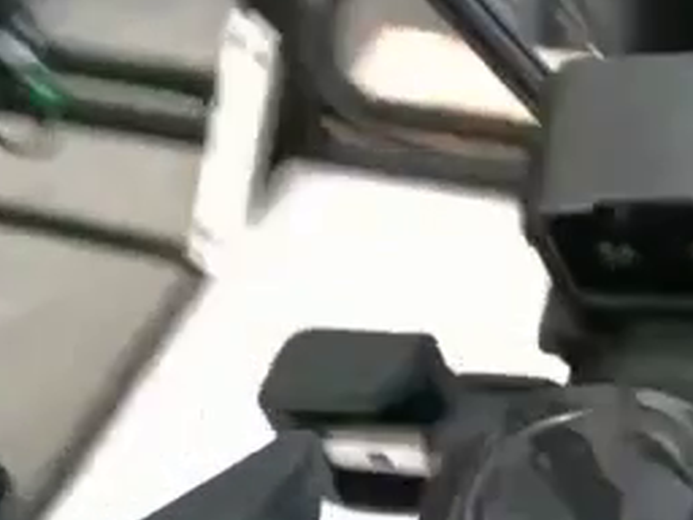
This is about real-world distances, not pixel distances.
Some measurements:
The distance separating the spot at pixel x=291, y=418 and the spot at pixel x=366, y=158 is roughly 43.9 cm.
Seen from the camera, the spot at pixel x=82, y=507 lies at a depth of 44.0 cm.
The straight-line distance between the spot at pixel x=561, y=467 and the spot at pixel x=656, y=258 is 5.7 cm.
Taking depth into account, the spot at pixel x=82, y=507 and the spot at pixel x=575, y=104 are 35.8 cm apart.
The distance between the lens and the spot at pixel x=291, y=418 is 19.7 cm.
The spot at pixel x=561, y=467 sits 11.8 cm from the camera.
